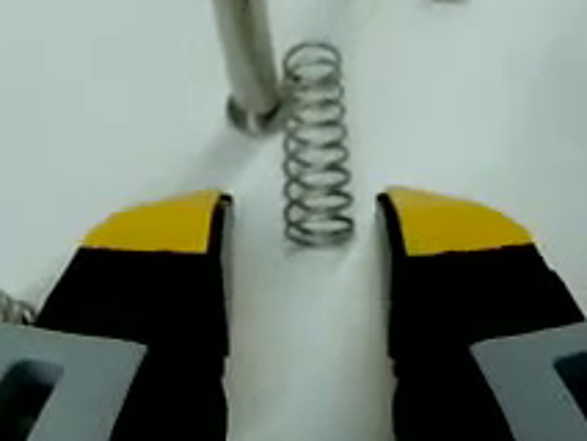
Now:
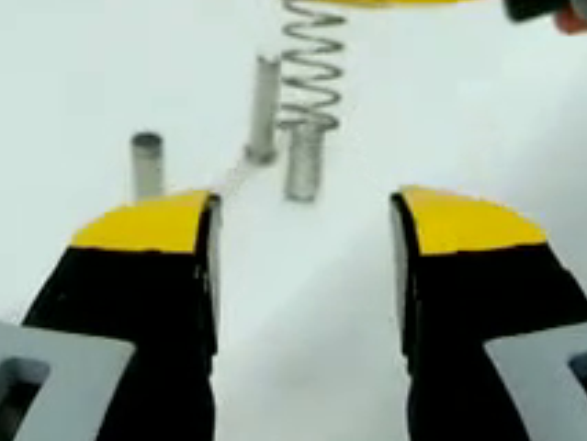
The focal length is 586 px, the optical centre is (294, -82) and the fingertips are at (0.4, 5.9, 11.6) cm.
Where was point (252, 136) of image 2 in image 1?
out of view
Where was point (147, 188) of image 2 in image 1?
[227, 17]
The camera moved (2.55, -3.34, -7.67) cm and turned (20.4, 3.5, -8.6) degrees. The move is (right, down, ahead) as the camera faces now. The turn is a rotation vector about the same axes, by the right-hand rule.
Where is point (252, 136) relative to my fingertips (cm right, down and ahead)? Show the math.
In image 1: out of view, so can't triangulate
Estimated depth ≈ 26.0 cm
Right of the camera ≈ -2.0 cm
Down from the camera ≈ 10.2 cm
Offset = (right, down, depth) - fingertips = (-2.0, 10.2, 26.0) - (0.4, 5.9, 11.6) = (-2.4, 4.3, 14.4) cm
Between the fingers? no
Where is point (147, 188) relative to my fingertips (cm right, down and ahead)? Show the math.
In image 1: (227, 17)
Lens distortion: too large to triangulate
Estimated depth ≈ 18.3 cm
Right of the camera ≈ -5.1 cm
Down from the camera ≈ 9.4 cm
Offset = (right, down, depth) - fingertips = (-5.1, 9.4, 18.3) - (0.4, 5.9, 11.6) = (-5.5, 3.5, 6.7) cm
Between the fingers? no
